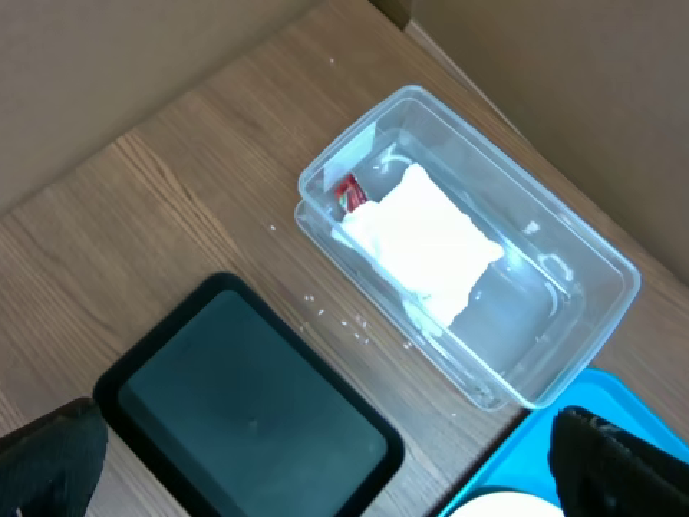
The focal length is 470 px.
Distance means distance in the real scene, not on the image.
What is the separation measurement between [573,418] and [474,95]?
62.2cm

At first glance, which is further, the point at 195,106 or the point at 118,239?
the point at 195,106

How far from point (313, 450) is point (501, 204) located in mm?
343

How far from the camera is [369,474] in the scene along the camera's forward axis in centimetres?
47.4

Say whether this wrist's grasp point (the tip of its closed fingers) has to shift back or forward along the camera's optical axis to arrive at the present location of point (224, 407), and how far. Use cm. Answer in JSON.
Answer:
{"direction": "forward", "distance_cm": 38.6}

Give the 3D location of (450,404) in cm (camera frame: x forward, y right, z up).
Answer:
(50.8, 11.4, -15.8)

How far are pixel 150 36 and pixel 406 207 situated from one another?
0.34m

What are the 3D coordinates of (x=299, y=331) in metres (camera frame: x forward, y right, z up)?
(0.516, -0.050, -0.080)

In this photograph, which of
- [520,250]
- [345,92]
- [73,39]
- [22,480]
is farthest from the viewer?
[345,92]

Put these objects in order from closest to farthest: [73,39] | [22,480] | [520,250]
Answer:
[22,480]
[73,39]
[520,250]

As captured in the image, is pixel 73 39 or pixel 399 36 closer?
pixel 73 39

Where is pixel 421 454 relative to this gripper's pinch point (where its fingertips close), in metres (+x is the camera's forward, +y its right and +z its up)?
(0.394, 0.084, -0.171)

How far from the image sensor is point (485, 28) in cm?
58.2

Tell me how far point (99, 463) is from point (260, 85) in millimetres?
590

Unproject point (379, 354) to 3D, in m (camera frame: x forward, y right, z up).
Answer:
(0.518, 0.039, -0.106)

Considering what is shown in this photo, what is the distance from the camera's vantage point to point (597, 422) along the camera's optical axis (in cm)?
8.4

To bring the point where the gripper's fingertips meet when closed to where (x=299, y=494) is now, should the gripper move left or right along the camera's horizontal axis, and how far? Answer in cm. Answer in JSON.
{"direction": "left", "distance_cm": 4.1}

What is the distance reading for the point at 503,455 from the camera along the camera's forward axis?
19.28 inches

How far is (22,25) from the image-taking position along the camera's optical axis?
0.39 meters

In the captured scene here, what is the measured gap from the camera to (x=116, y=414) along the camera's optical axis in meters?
0.47

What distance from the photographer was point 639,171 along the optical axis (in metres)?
0.53

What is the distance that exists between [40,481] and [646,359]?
627 millimetres

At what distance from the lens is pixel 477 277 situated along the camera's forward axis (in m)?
0.54

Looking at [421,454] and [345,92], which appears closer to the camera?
[421,454]

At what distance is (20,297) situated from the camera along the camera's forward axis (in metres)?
0.50

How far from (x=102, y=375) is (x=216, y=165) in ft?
0.89

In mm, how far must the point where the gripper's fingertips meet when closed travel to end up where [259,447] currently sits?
418
